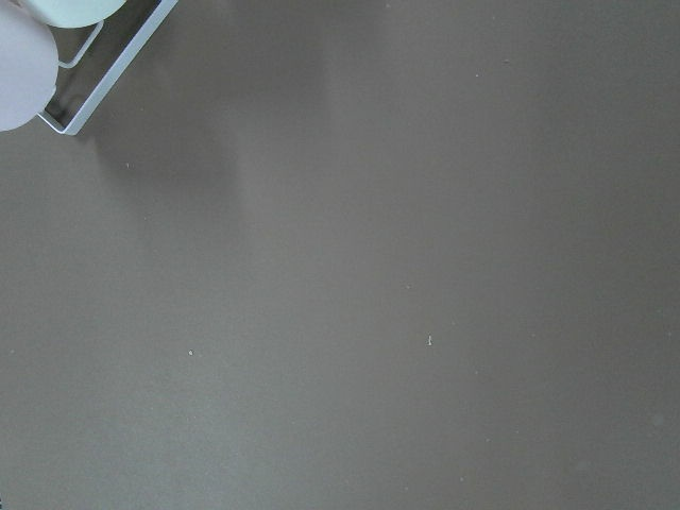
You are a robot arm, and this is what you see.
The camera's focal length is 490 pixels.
The spot at pixel [234, 327] lies at roughly 0.384 m from the camera.
The spot at pixel [505, 372] lies at roughly 0.371 m from the camera.
The spot at pixel [628, 125] lies at roughly 0.340 m from the camera.
The spot at pixel [3, 439] lies at roughly 0.415 m from the camera.
The spot at pixel [43, 455] lies at roughly 0.414 m from the camera.
The spot at pixel [513, 37] lies at roughly 0.338 m from the camera.
The distance from the spot at pixel [628, 125] to the spot at pixel [513, 37] is 0.100 m.
